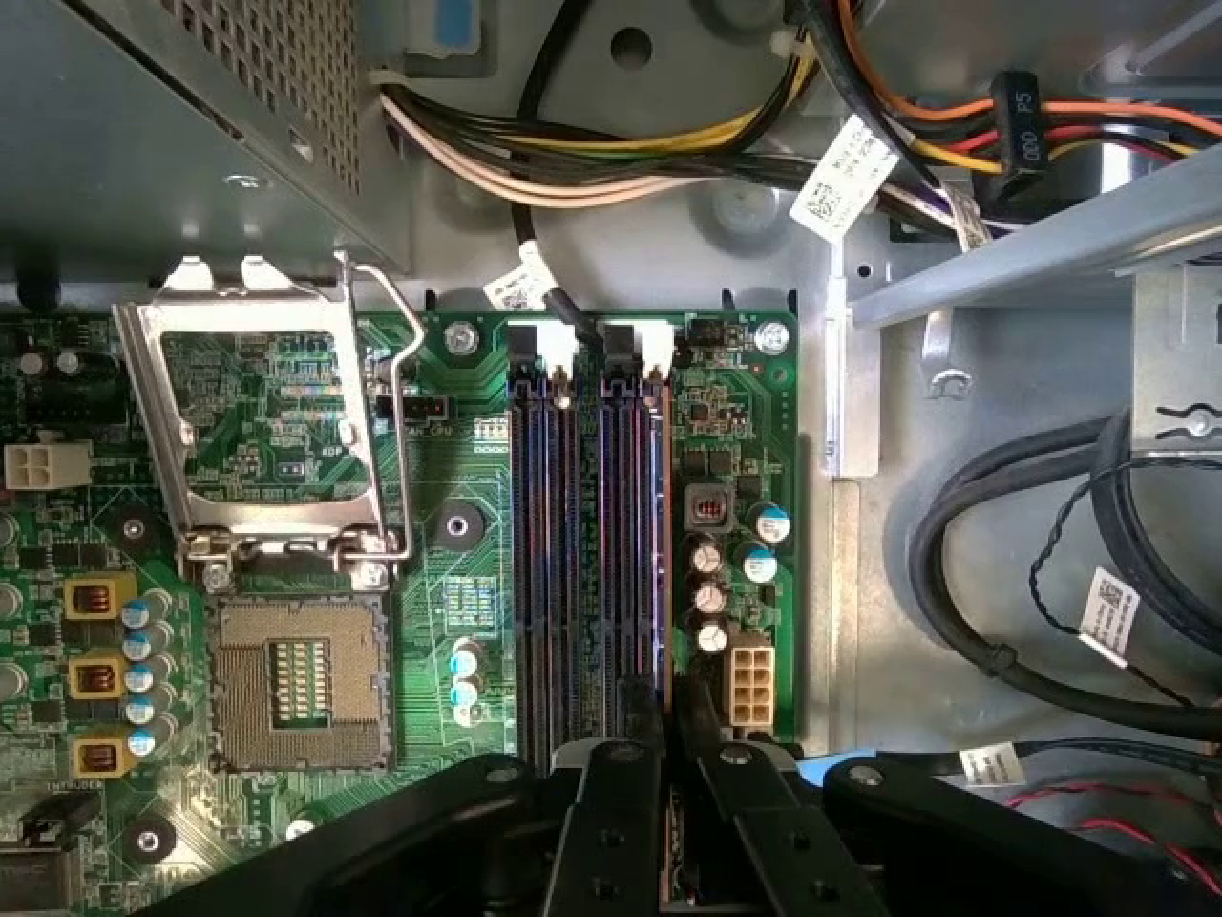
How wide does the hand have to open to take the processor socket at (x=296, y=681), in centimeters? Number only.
4.1
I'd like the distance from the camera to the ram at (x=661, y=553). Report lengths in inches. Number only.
6.6
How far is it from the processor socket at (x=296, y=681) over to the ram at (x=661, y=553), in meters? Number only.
0.092
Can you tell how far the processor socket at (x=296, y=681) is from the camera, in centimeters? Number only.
17.8
